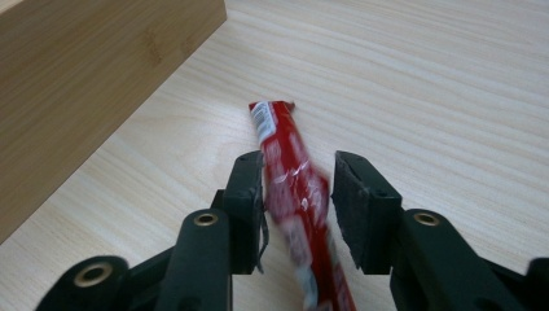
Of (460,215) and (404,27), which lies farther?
(404,27)

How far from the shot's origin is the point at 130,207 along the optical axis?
140mm

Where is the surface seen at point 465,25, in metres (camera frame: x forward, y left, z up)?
(0.204, -0.140, 0.095)

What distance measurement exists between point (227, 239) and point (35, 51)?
116 millimetres

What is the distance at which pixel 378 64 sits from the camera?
0.186 meters

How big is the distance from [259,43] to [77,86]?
0.383 ft

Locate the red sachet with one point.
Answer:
(294, 188)

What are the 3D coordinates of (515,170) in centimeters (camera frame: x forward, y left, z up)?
(14.4, -12.5, -0.8)

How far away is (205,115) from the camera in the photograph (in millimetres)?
168

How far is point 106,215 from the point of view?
5.41 inches

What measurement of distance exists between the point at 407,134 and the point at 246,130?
0.091m

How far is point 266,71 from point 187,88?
0.052m

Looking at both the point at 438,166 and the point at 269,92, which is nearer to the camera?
the point at 438,166

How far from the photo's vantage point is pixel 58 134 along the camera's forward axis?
133 mm

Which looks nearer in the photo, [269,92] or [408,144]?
[408,144]

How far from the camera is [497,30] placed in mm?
200

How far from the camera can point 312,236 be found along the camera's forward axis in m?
0.088

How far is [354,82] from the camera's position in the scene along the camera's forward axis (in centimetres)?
17.9
